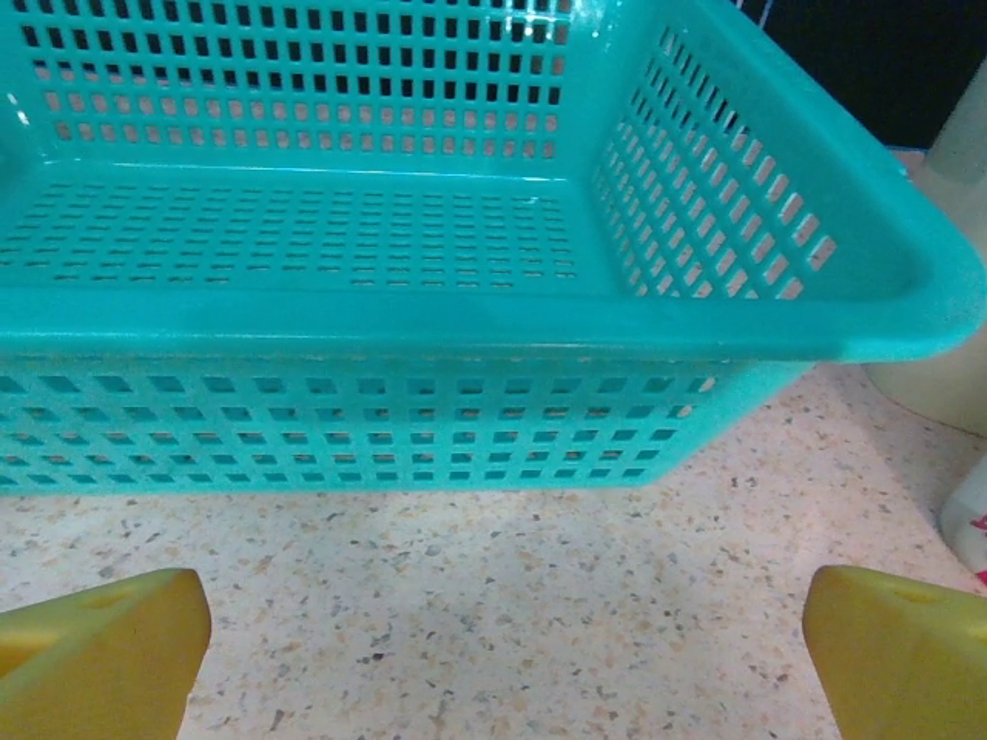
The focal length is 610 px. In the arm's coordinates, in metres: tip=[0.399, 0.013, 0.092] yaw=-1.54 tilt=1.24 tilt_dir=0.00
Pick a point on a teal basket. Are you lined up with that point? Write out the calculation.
Teal basket: pixel (330, 242)
Going straight down, the gripper lands: below the picture
Gap right in the picture ≈ -0.072 m
Gap up in the picture ≈ 0.198 m
Picture right, in the arm's axes = (cos(yaw), sin(yaw)) = (cos(-1.54), sin(-1.54)) = (0.031, -1.000)
Picture up, in the arm's axes = (-sin(yaw), cos(yaw)) = (1.000, 0.031)
Move = gap right × picture right + gap up × picture up = -0.072 × (0.031, -1.000) + 0.198 × (1.000, 0.031) = (0.196, 0.078) m
New position = tip + move = (0.399, 0.013) + (0.196, 0.078) = (0.595, 0.091) m
Length of the move = √(0.196² + 0.078²) = 0.211 m
Lined up (within 0.02 m)? 0.211 ≥ 0.02, so no
